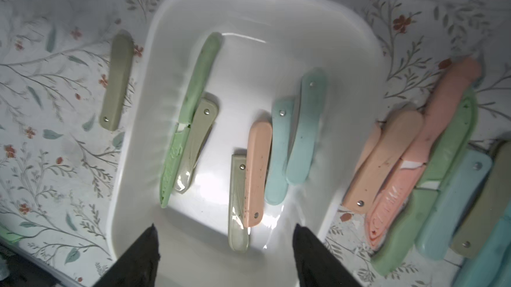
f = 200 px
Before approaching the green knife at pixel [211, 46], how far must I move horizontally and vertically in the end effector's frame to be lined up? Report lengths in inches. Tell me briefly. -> You'd move 0.8 in left and 2.6 in up.
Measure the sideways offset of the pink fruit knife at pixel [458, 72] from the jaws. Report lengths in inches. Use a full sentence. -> The lateral shift required before the jaws line up with the pink fruit knife at pixel [458, 72] is 7.2 in right.
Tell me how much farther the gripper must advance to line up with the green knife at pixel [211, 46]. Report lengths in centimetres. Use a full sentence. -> Ignoring sideways offset, the green knife at pixel [211, 46] is ahead of the fingertips along the gripper's axis by 14.5 cm.
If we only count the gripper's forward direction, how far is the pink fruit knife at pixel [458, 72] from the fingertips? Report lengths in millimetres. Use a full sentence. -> The fingertips would draw even with the pink fruit knife at pixel [458, 72] after a forward move of 98 mm.
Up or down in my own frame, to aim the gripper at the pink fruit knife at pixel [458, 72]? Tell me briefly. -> It's up in the gripper's frame.
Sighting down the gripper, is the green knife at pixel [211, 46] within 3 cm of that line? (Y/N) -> N
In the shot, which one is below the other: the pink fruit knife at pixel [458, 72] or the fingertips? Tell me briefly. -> The fingertips appear below the pink fruit knife at pixel [458, 72] in the shot.
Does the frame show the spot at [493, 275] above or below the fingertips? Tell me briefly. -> In the frame, the spot at [493, 275] is below the fingertips.
